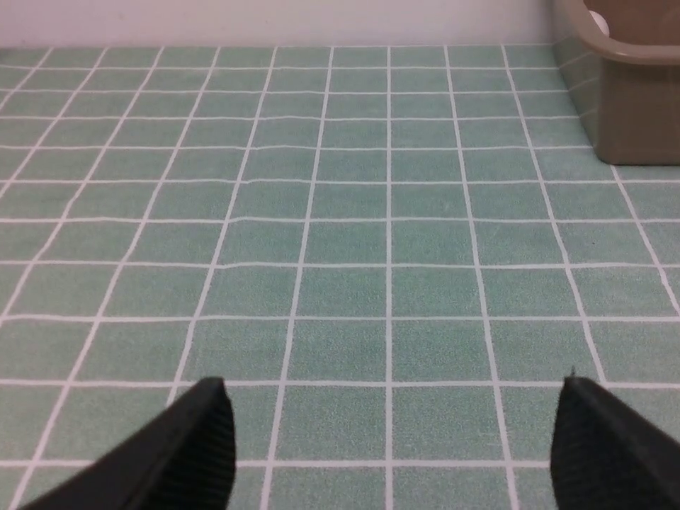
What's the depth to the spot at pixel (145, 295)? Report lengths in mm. 340 mm.
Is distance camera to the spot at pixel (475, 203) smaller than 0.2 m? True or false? false
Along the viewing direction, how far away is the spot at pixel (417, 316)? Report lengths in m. The spot at pixel (417, 316) sits about 0.320 m away.
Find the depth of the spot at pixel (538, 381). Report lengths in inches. The spot at pixel (538, 381) sits about 11.4 in away.
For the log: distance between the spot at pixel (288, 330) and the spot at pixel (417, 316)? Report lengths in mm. It comes to 65 mm.
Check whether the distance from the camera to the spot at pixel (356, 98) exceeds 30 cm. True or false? true
